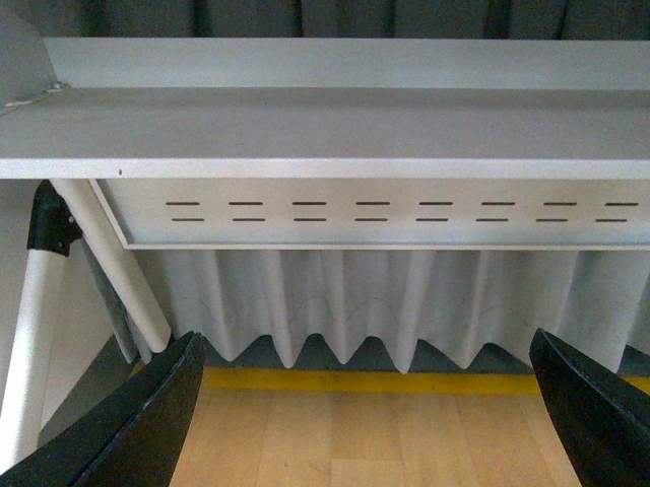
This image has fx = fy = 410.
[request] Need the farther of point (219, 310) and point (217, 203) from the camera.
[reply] point (219, 310)
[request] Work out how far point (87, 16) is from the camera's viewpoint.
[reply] around 0.519 meters
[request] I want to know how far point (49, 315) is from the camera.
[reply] around 0.479 meters
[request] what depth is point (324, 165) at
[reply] around 0.376 meters
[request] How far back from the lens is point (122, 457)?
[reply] around 0.067 meters
